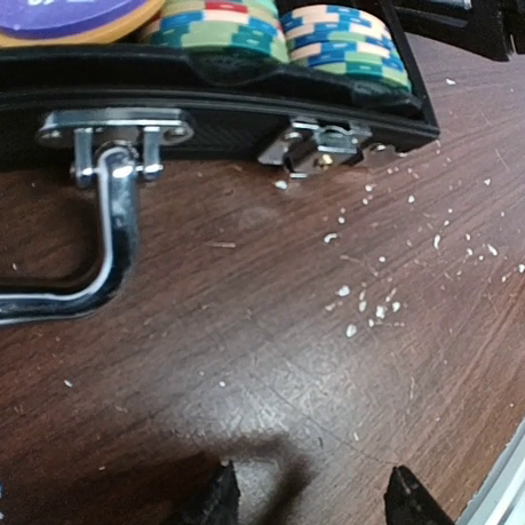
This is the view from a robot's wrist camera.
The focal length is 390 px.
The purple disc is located 130 millimeters from the end effector's fingertips.
